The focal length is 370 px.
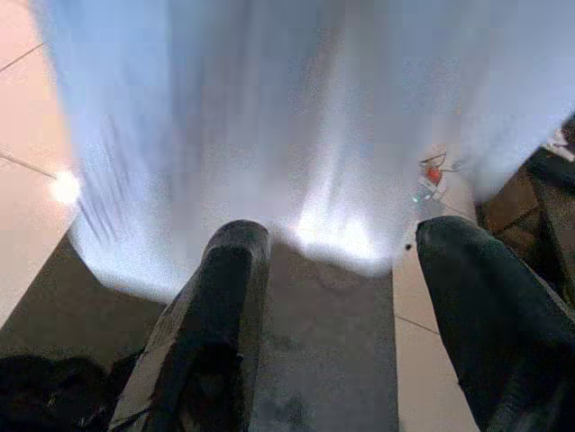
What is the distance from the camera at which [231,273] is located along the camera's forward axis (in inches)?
2.70

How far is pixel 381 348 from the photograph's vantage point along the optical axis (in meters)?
0.487

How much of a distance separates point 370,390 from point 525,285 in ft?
1.443

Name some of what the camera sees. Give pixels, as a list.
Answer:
- white cloth [296, 134]

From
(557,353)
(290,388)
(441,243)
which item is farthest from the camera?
(290,388)

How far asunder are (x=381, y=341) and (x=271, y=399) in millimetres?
175

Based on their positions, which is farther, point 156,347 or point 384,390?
point 384,390

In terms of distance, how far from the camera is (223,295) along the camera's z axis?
64mm

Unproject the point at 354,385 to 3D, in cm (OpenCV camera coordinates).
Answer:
(8.1, 20.5, 44.5)

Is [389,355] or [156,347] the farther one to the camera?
[389,355]

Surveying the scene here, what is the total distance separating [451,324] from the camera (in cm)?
7.9

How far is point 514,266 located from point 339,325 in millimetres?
424

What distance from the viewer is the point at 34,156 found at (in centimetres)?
83.4

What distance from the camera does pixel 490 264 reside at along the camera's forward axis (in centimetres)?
7.2

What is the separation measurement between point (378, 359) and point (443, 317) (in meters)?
0.436

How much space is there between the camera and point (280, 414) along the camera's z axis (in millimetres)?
391

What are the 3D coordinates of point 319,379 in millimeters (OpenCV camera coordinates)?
(37, 189, 428)

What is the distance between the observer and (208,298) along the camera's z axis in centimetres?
6.3
